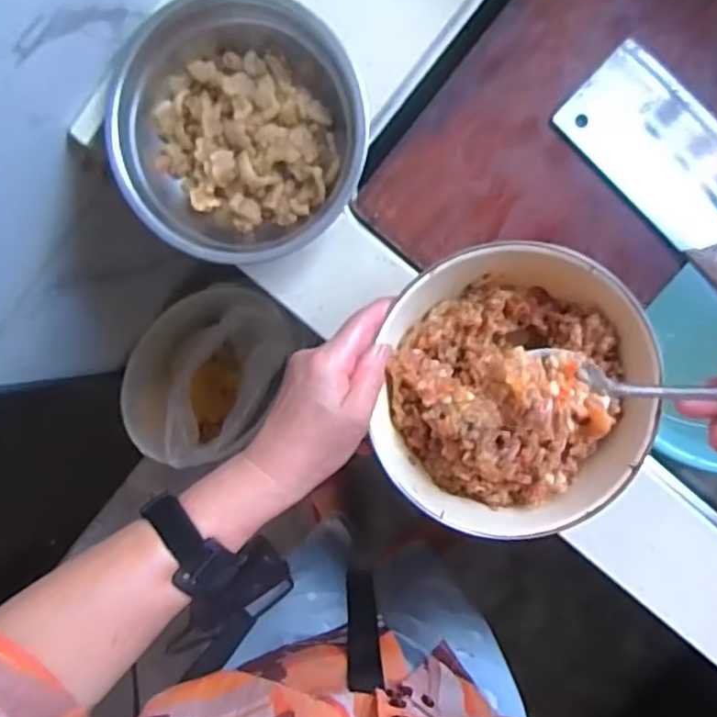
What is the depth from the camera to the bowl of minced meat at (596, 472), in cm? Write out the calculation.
Opposite edges: (515, 241), (515, 540)
True span across the view ≈ 22.1 cm
Span in pixels = 540 - 241 = 299 px
Focal length ≈ 660 px
Distance = focal length × true span / span in pixels = 660 × 22.1 / 299 = 48.8 cm
